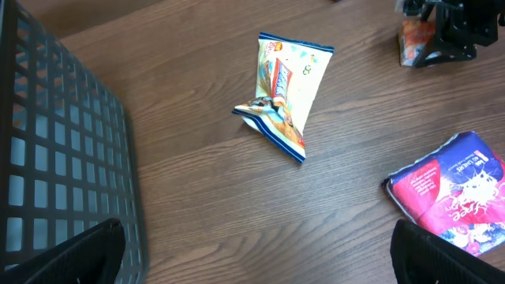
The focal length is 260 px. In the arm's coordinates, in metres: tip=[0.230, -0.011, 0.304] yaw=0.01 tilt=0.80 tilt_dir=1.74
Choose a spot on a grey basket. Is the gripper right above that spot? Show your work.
Grey basket: pixel (69, 178)
Spot straight below the gripper: (285, 231)
Error right in the picture ≈ -0.223 m
Error up in the picture ≈ 0.052 m
Picture right, in the arm's axes = (cos(yaw), sin(yaw)) = (cos(0.01), sin(0.01)) = (1.000, 0.010)
Picture up, in the arm's axes = (-sin(yaw), cos(yaw)) = (-0.010, 1.000)
Move = error right · picture right + error up · picture up = -0.223 · (1.000, 0.010) + 0.052 · (-0.010, 1.000) = (-0.224, 0.050) m
Goal = tip + move = (0.230, -0.011) + (-0.224, 0.050) = (0.006, 0.039) m
Distance to move = √((-0.224)² + 0.050²) = 0.230 m
Lined up (within 0.02 m)? 0.230 ≥ 0.02, so no
